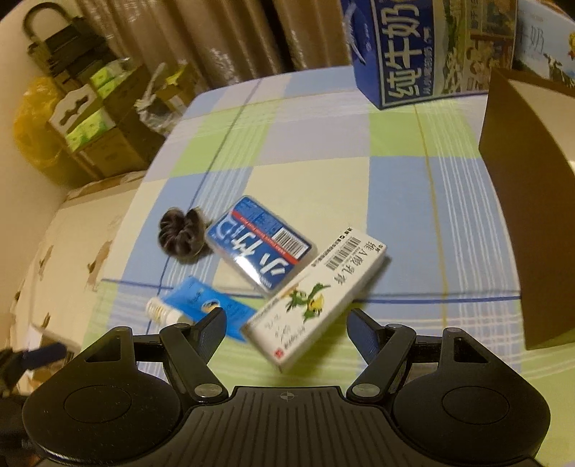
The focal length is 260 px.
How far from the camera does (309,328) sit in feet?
0.551

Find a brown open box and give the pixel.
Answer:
[518, 201]

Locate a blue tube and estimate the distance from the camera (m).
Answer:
[201, 297], 0.245 m

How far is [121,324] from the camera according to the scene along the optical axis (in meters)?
0.268

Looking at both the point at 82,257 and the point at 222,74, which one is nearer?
the point at 82,257

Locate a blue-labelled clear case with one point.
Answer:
(261,241)

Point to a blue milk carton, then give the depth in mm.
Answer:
[428,50], 246 mm

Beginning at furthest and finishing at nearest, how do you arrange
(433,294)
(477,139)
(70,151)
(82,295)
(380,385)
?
(70,151) > (82,295) > (477,139) > (433,294) > (380,385)

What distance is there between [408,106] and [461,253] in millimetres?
240

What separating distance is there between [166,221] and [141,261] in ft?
0.257

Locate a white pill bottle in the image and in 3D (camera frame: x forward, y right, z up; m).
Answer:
(160,311), at (0.234, -0.120, -0.059)

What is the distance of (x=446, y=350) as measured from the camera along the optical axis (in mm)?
69

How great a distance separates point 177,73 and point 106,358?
1.080 metres

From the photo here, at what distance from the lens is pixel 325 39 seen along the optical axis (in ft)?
3.338

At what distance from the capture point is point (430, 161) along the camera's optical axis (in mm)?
265

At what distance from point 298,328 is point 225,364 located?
0.093 metres

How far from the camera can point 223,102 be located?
0.461 metres

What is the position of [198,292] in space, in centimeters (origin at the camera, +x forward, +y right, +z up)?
(25.1, -8.6, -4.2)

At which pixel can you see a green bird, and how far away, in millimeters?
(316,300), 181 millimeters

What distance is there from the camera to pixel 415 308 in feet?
0.651

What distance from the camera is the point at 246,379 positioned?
0.206m

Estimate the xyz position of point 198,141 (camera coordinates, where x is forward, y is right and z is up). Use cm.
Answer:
(40.5, -14.4, 17.8)

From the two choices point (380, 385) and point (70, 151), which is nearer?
point (380, 385)
